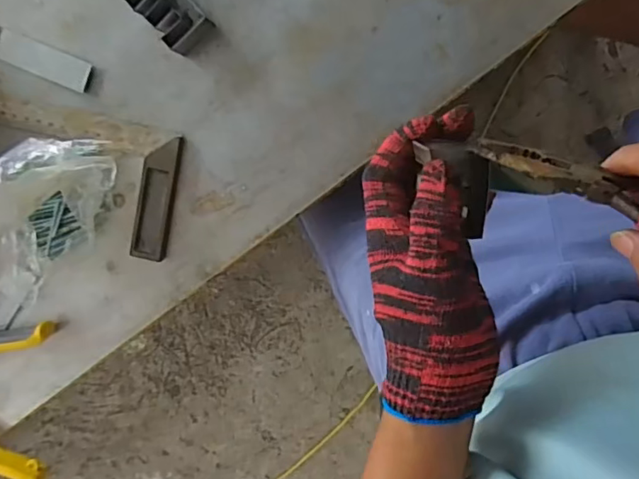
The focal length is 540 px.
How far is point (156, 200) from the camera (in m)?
0.465
